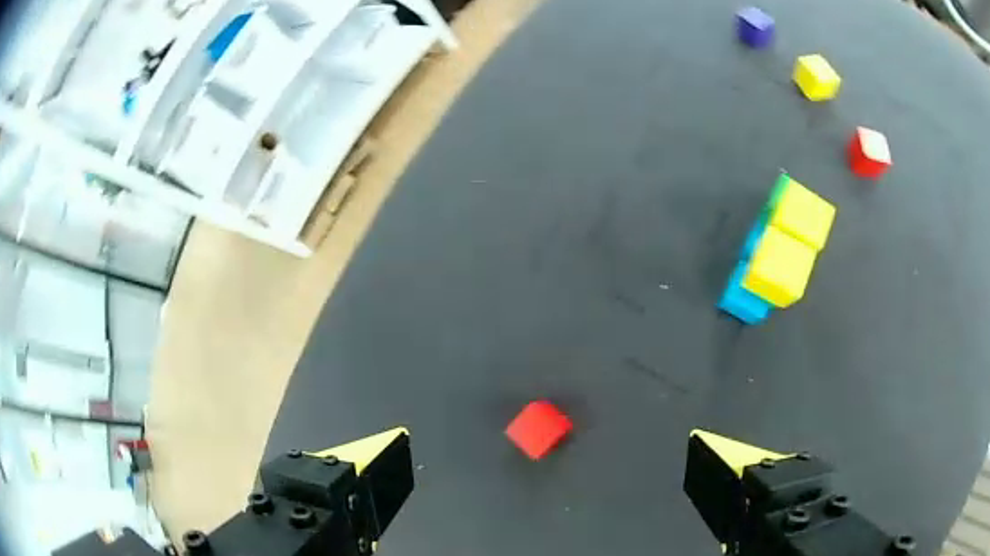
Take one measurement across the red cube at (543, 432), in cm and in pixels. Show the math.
Real size ≈ 3.6 cm
Opposite edges: (520, 409), (557, 446)
Size in the image = √((557 − 520)² + (446 − 409)²) = 52 px
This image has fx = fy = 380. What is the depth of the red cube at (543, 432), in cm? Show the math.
Depth = focal length × real size / size in the image = 380 × 3.6 / 52 = 26.3 cm
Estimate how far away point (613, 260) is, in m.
0.288
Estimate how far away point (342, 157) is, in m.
1.251
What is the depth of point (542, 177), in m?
0.318
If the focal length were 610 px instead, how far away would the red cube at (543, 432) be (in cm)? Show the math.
Depth = focal length × real size / size in the image = 610 × 3.6 / 52 = 42.2 cm
